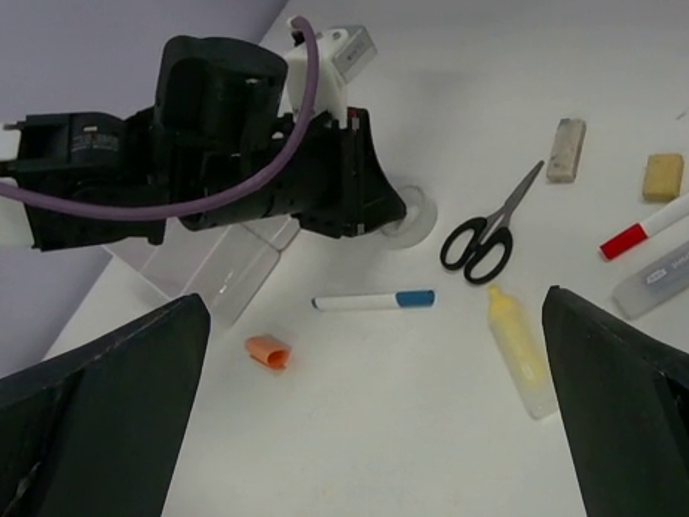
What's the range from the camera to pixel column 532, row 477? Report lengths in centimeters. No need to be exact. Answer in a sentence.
The camera is separated from pixel column 532, row 477 by 35cm.
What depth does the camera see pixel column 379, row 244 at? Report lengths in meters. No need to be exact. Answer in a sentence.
The estimated depth of pixel column 379, row 244 from the camera is 0.52m.
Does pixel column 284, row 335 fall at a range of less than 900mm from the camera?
Yes.
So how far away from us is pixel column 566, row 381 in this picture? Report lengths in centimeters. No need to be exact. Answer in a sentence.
From the lens, pixel column 566, row 381 is about 13cm away.
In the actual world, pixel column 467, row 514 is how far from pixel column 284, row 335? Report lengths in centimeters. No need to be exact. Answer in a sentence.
The estimated distance from pixel column 284, row 335 to pixel column 467, row 514 is 24cm.
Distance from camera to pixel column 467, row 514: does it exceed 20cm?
Yes.
